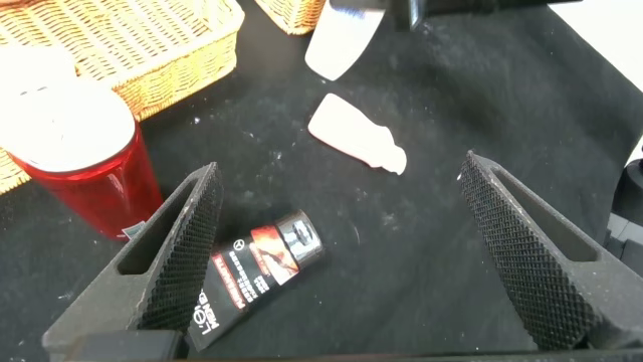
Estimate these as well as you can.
[request] camera to point (248,80) distance pls
[reply] 37.1 centimetres
[request] camera to point (51,306) distance pls
[reply] 24.1 centimetres
[request] camera to point (168,292) distance pls
[reply] 7.9 centimetres
[request] camera to point (160,309) distance pls
[reply] 7.5 centimetres
[request] camera to point (298,289) distance pls
[reply] 29.8 centimetres
[request] camera to point (250,347) distance pls
[reply] 26.8 centimetres
